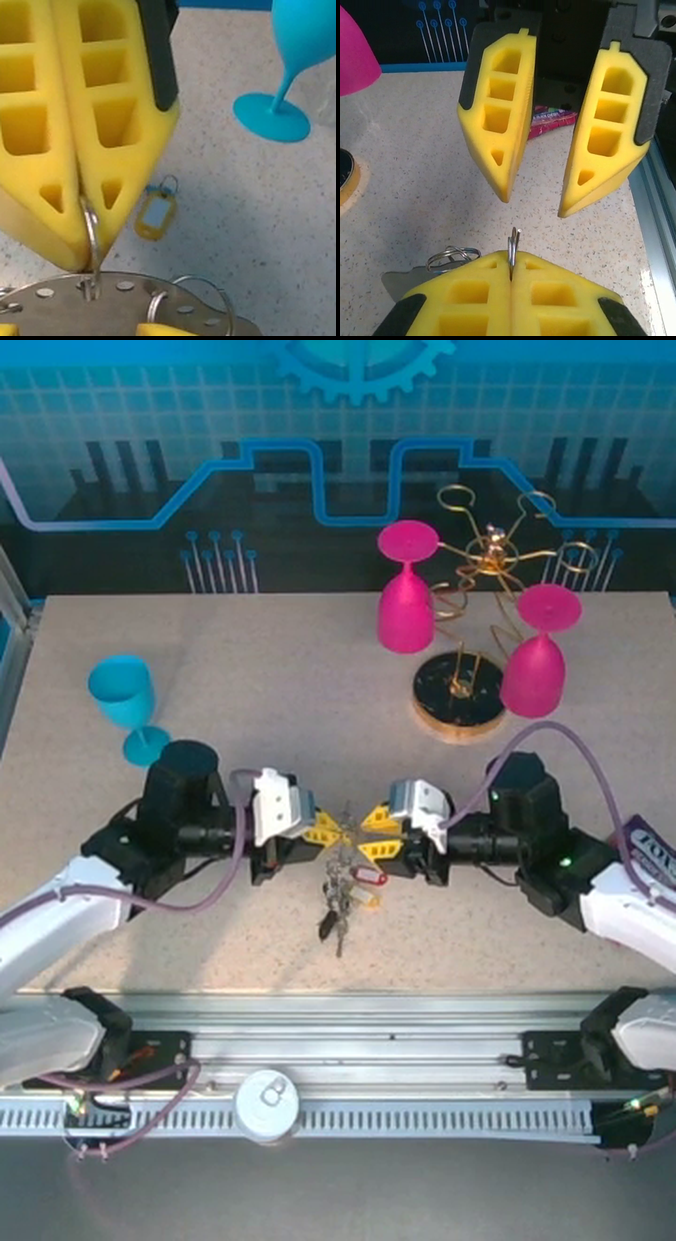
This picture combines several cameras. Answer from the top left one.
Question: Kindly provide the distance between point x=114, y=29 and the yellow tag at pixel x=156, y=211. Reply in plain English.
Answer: Straight-line distance, point x=114, y=29 to the yellow tag at pixel x=156, y=211: 293 millimetres.

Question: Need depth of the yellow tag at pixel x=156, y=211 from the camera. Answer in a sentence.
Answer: Measured from the camera, the yellow tag at pixel x=156, y=211 is 404 millimetres away.

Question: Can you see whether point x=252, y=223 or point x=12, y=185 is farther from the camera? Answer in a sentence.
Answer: When point x=252, y=223 and point x=12, y=185 are compared by camera distance, the farther is point x=252, y=223.

